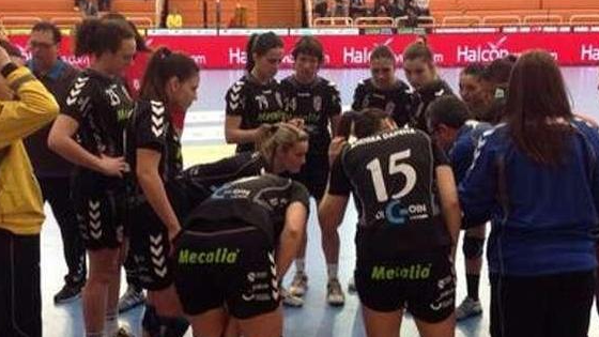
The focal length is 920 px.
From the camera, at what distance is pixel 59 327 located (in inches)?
226

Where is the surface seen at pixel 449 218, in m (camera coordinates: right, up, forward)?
(0.60, -0.20, 3.69)

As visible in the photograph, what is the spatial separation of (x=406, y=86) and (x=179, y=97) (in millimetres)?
2531

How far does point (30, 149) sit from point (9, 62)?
2223 mm

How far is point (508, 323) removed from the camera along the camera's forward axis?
12.2 feet

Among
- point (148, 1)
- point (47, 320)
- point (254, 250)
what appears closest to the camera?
point (254, 250)

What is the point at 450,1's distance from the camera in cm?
2672

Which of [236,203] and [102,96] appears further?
[102,96]

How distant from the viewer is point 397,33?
21.5 metres

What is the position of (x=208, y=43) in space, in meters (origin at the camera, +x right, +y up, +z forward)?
(-2.08, 2.84, 21.01)

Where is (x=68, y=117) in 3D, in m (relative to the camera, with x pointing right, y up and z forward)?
(-1.16, 0.26, 4.61)

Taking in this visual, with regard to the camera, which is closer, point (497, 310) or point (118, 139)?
point (497, 310)

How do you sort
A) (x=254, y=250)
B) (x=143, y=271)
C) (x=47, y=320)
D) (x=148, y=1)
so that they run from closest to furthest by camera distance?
(x=254, y=250)
(x=143, y=271)
(x=47, y=320)
(x=148, y=1)

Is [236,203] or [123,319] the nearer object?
[236,203]

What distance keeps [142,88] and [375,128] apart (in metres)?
1.15

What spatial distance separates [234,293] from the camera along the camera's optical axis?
11.8 ft

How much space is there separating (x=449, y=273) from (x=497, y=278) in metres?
0.23

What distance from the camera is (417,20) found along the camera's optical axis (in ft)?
77.5

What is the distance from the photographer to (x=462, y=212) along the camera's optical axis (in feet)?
12.2

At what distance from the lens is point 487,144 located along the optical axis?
11.9 ft

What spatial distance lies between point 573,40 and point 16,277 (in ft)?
63.3

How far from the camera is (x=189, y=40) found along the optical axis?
21.0 metres

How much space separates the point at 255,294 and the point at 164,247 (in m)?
0.90
